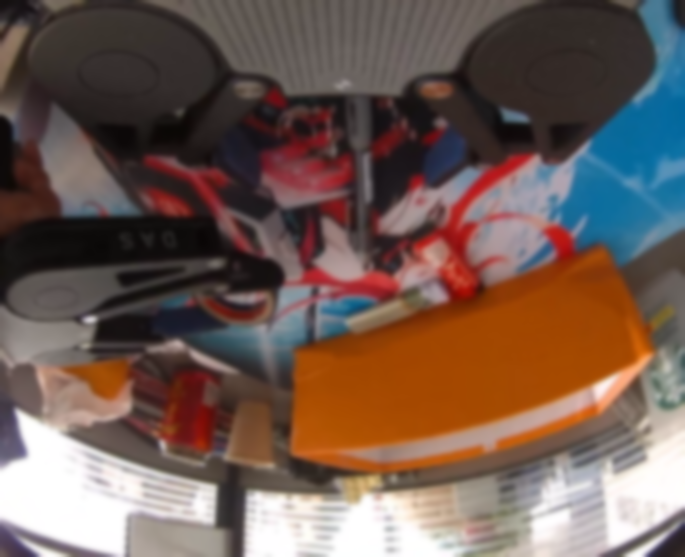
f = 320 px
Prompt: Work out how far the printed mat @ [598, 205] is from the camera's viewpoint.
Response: 169 millimetres

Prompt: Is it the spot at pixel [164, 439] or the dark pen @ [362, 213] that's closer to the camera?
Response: The dark pen @ [362, 213]

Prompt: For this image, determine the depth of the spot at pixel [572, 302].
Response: 180 millimetres

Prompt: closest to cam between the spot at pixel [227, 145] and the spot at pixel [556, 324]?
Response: The spot at pixel [227, 145]

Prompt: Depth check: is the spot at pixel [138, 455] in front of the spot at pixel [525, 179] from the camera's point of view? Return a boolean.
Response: False

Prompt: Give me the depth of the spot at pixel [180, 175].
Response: 156 millimetres

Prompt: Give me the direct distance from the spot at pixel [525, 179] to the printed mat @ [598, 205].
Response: 75 millimetres

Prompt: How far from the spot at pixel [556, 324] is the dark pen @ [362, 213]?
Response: 151 millimetres

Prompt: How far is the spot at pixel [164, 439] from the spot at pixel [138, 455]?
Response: 252 millimetres

